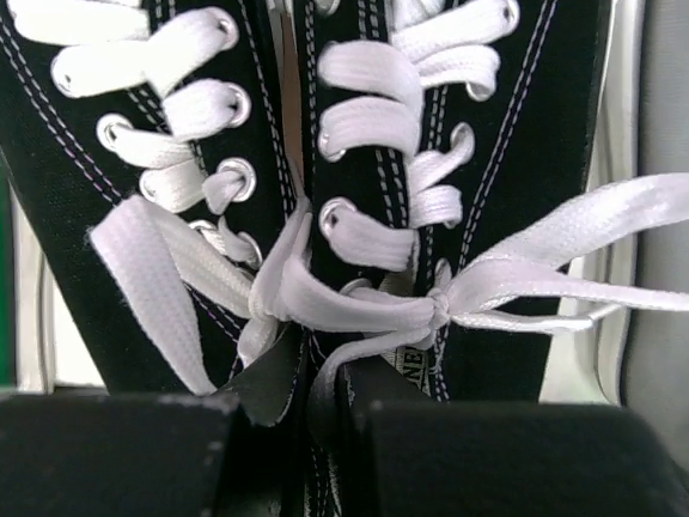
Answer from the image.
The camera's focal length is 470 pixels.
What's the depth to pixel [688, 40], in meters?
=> 0.126 meters
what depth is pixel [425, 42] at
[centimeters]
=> 10.8 centimeters
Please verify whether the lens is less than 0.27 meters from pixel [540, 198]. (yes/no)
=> yes
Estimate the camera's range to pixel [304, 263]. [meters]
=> 0.106 meters
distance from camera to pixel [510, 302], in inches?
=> 4.7 inches
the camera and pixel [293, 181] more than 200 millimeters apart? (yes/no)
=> no
